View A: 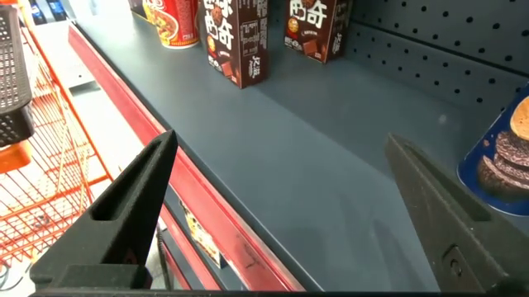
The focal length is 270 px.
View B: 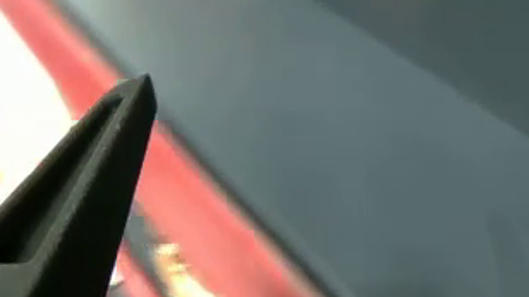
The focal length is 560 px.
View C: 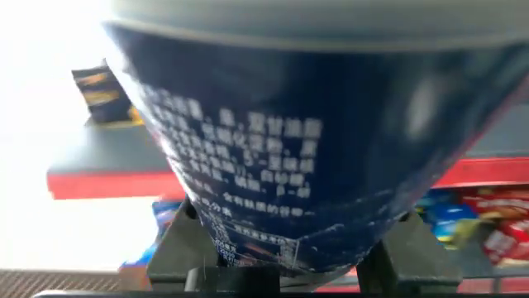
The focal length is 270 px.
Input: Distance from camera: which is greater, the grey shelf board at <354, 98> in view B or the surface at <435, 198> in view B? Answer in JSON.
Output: {"result": "grey shelf board at <354, 98> in view B"}
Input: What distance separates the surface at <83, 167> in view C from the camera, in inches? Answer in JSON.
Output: {"result_in": 13.9}
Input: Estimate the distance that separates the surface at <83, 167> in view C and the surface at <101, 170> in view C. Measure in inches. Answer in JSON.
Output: {"result_in": 1.0}
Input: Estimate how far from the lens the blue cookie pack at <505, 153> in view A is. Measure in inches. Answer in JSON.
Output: {"result_in": 8.5}
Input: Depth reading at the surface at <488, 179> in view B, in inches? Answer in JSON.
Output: {"result_in": 9.6}
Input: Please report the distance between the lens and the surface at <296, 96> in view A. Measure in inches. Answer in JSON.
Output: {"result_in": 13.7}
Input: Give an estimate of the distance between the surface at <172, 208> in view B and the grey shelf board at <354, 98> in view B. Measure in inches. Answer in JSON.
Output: {"result_in": 4.2}
